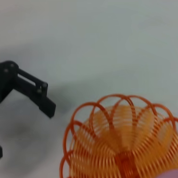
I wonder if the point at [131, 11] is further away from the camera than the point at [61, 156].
yes
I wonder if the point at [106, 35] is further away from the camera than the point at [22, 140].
yes
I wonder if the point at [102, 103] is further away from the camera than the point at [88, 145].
yes
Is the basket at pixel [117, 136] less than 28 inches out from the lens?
yes
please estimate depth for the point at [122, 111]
about 12.6 inches
